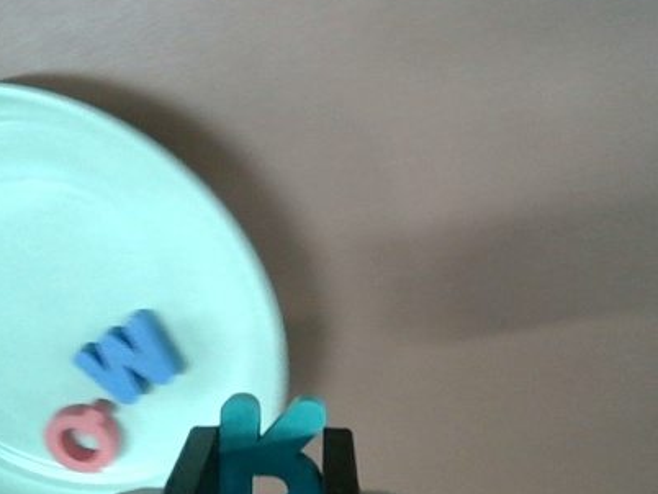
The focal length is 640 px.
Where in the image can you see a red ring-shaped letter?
(85, 435)

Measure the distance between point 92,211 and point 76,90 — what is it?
0.05 m

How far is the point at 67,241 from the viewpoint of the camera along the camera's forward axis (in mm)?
248

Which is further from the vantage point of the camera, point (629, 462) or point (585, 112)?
point (629, 462)

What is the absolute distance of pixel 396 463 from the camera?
274mm

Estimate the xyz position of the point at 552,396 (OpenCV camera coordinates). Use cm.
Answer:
(8.9, 6.0, 25.5)

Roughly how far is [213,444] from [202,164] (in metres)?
0.12

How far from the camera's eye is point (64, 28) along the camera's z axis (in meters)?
0.22

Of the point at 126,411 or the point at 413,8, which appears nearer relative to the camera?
the point at 413,8

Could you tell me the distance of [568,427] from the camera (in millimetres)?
259

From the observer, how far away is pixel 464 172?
225 millimetres

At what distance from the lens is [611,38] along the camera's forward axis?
0.673 ft

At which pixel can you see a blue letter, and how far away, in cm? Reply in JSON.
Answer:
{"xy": [128, 355], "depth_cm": 25.4}

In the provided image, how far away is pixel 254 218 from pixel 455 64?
0.09m

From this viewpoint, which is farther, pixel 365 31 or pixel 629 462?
pixel 629 462

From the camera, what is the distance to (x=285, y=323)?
0.835 feet

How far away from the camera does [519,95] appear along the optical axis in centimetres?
21.4

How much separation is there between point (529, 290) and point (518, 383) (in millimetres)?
41

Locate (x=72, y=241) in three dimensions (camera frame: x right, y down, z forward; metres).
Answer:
(-0.102, -0.002, 0.248)

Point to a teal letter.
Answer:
(259, 475)
